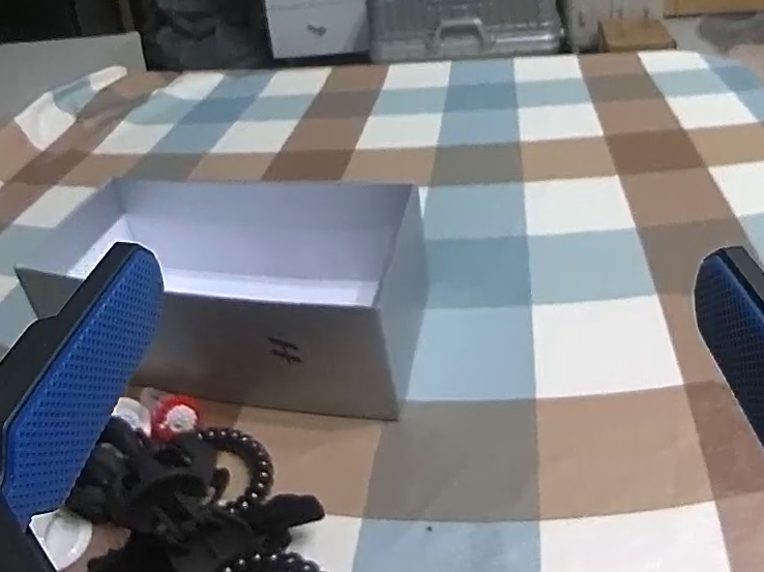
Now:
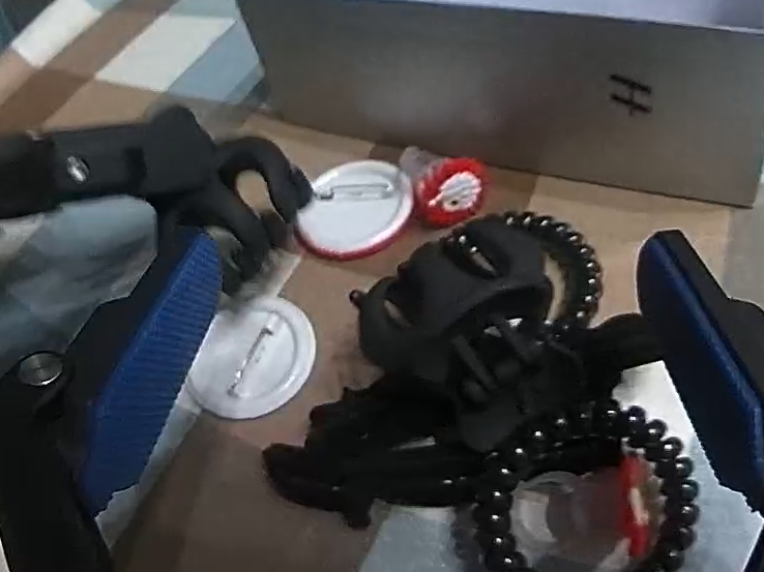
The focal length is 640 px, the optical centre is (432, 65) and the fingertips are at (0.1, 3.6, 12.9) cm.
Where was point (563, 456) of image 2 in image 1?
out of view
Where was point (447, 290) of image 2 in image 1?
[148, 475]
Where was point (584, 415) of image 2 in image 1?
[256, 557]
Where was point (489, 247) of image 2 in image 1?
[182, 451]
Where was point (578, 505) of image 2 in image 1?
out of view
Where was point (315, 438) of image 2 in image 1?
out of view
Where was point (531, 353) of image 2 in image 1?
[202, 515]
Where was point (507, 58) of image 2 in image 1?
[205, 327]
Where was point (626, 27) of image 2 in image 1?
[273, 307]
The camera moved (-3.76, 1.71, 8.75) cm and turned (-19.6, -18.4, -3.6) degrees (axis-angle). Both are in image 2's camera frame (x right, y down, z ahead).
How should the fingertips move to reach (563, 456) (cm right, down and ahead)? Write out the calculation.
In image 1: out of view, so can't triangulate
Estimated depth ≈ 12.0 cm
Right of the camera ≈ 2.9 cm
Down from the camera ≈ 8.6 cm
From the fingertips = (right, down, depth) - fingertips = (2.9, 8.6, 12.0) - (0.1, 3.6, 12.9) = (2.8, 5.0, -0.9) cm
Between the fingers? no
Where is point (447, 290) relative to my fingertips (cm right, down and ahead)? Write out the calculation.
In image 1: (148, 475)
Lens distortion: too large to triangulate
Estimated depth ≈ 13.2 cm
Right of the camera ≈ 0.3 cm
Down from the camera ≈ 4.9 cm
From the fingertips = (right, down, depth) - fingertips = (0.3, 4.9, 13.2) - (0.1, 3.6, 12.9) = (0.2, 1.3, 0.3) cm
Between the fingers? maybe
